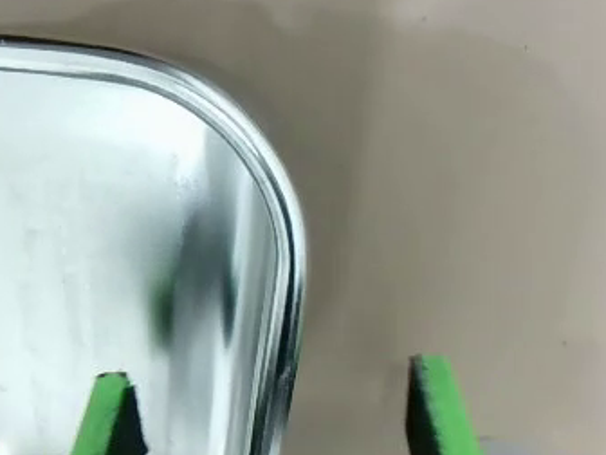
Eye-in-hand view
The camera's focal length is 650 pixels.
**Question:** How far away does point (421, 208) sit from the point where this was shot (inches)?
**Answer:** Point (421, 208) sits about 5.8 in away.

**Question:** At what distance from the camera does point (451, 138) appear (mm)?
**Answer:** Point (451, 138) sits about 140 mm away.

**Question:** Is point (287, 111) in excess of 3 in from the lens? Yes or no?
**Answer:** Yes

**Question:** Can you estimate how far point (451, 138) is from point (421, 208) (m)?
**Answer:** Close to 0.017 m.

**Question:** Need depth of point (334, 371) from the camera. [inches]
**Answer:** I'd say 6.5 in.

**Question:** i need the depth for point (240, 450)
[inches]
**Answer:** 6.7 in from the camera.

